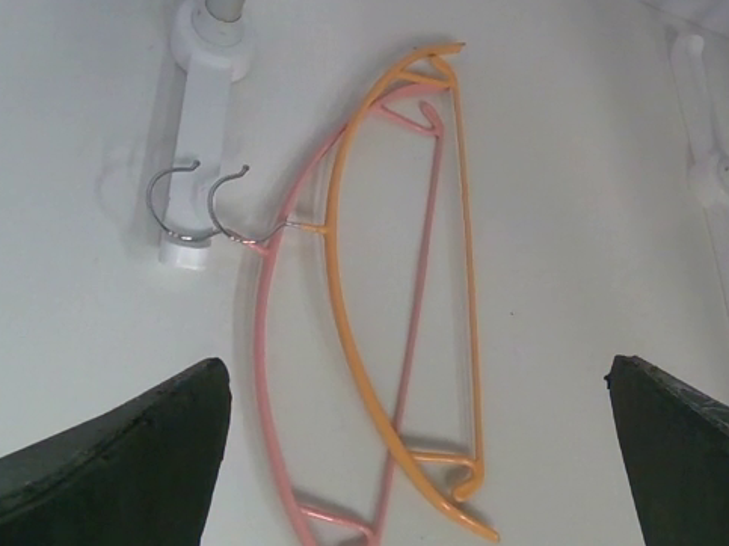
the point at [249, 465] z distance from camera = 39.4 cm
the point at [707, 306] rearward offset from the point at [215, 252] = 13.6 cm
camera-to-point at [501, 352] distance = 48.3 cm
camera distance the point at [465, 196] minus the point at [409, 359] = 7.0 cm
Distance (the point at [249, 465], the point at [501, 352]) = 20.2 cm
